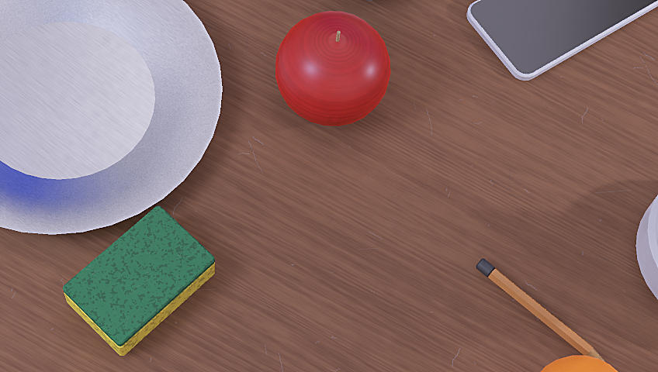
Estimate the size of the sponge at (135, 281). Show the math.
Real span ≈ 9.0 cm
Edges: (89, 324), (189, 233)
Apparent span = √((189 - 89)² + (324 - 233)²) = 135 px
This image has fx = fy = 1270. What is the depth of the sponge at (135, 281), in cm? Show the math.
Distance from the camera = focal length × real span / apparent span = 1270 × 9.0 / 135 = 84.7 cm
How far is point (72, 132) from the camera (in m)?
0.908
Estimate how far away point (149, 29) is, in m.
0.945
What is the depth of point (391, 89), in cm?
95.1
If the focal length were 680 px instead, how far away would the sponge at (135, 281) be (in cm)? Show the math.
Distance from the camera = focal length × real span / apparent span = 680 × 9.0 / 135 = 45.3 cm
